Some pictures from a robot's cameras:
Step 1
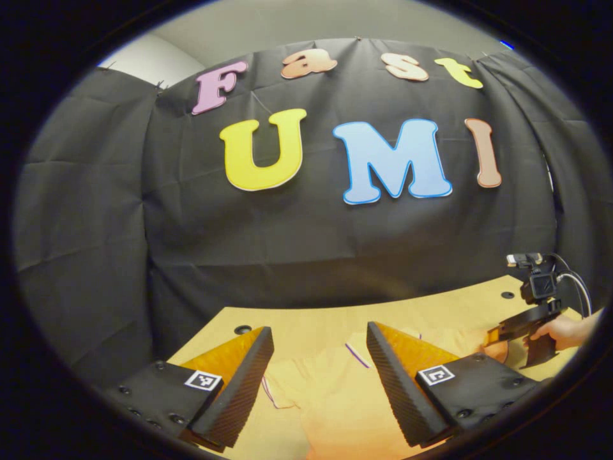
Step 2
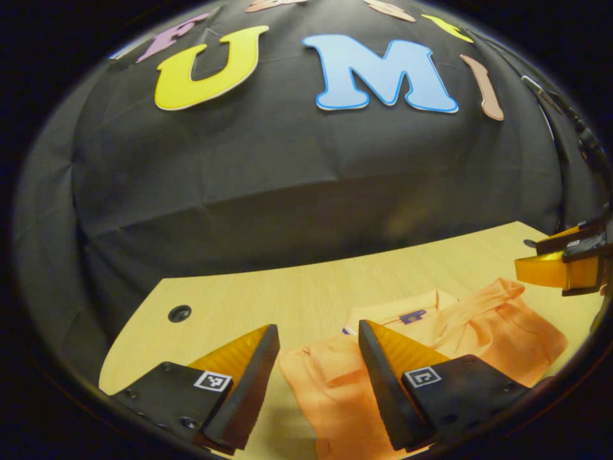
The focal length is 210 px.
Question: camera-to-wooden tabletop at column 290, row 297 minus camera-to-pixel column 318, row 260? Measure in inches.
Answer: -4.5 in

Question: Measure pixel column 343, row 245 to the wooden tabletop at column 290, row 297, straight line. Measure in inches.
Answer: 6.8 in

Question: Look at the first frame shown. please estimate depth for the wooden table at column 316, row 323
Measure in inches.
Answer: 21.9 in

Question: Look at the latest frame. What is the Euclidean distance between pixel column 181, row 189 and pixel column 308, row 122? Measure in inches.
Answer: 12.6 in

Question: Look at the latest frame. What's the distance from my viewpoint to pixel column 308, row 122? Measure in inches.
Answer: 14.0 in

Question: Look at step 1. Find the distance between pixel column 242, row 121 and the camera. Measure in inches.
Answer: 26.4 in

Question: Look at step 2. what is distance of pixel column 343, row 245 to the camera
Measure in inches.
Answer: 17.3 in

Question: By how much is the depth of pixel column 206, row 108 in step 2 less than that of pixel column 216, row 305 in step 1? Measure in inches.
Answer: 16.4 in

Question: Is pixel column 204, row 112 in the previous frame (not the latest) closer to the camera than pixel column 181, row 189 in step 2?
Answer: nope

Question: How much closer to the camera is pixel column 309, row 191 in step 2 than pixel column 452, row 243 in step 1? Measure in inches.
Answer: 7.0 in

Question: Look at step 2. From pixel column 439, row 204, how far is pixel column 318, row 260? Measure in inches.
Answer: 12.6 in

